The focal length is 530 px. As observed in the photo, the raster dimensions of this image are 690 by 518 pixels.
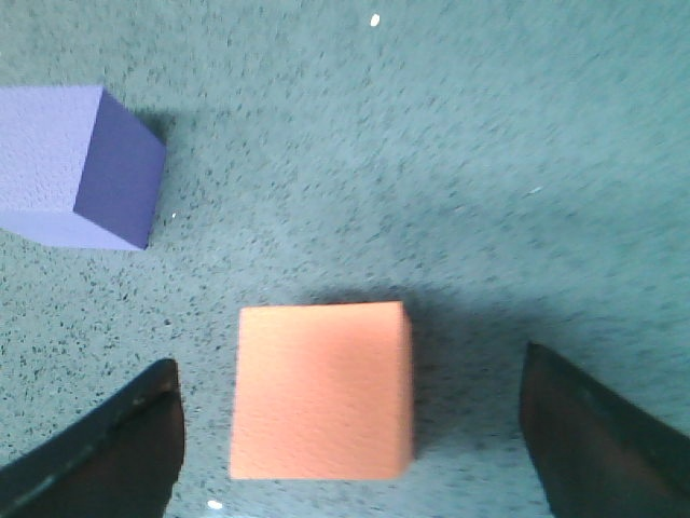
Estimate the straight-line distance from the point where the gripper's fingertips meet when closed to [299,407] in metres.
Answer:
0.074

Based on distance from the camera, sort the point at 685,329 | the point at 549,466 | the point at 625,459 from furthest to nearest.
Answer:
1. the point at 685,329
2. the point at 549,466
3. the point at 625,459

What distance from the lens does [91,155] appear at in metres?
0.232

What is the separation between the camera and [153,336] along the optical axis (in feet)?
0.877

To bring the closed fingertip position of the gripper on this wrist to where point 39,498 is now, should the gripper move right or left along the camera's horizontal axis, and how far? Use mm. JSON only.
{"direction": "left", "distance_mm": 41}

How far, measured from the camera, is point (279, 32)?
306 millimetres

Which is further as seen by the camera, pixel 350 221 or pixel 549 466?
pixel 350 221

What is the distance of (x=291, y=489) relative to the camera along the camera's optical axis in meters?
0.236

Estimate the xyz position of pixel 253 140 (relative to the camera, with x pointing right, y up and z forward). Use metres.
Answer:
(-0.048, 0.057, 0.289)

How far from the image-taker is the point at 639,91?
0.259 m

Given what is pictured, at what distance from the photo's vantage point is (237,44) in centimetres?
30.8

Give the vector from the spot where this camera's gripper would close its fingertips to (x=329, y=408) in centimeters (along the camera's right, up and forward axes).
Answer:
(-0.7, -2.3, 6.5)

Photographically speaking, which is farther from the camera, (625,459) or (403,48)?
(403,48)

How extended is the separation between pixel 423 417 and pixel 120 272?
170mm

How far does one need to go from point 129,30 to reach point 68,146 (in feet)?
0.419

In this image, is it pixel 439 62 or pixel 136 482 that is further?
pixel 439 62

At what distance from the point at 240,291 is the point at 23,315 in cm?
12.0

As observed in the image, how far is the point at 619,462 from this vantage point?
0.077 meters

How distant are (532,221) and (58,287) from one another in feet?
0.800

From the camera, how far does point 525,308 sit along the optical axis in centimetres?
24.0

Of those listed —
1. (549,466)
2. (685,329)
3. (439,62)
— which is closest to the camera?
(549,466)

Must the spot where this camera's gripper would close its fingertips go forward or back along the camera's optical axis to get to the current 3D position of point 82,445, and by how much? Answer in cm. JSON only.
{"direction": "back", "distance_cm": 3.6}

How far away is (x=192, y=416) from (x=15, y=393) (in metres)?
0.096

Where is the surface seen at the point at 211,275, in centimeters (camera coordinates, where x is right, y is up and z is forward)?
(-6.6, -1.5, 27.1)

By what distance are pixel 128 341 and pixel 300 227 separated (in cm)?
10.4

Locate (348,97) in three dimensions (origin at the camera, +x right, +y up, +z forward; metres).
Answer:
(0.004, 0.080, 0.287)

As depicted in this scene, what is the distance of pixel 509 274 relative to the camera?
0.806 feet
